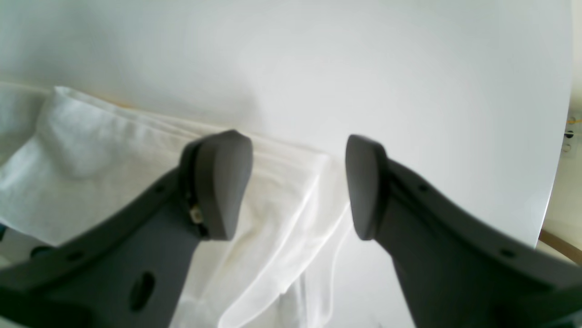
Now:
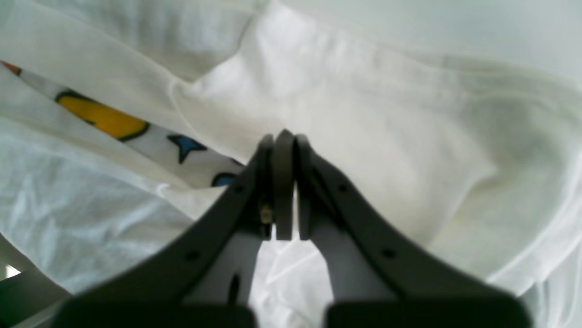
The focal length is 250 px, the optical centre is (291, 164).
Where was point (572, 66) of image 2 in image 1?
[325, 121]
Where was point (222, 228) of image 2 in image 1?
on the gripper
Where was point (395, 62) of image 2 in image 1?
[192, 129]
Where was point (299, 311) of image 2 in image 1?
out of view
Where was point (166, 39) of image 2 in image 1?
out of view
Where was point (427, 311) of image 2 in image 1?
on the gripper
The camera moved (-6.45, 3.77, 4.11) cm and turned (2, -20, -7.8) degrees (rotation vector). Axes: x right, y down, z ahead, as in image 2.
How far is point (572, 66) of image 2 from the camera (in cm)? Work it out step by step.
In image 1: (325, 121)
Lens distortion: too large to triangulate
Estimated depth ≈ 14.2 cm
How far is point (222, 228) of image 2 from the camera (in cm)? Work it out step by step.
In image 1: it moves with the camera, so can't triangulate
Estimated depth ≈ 6.7 cm
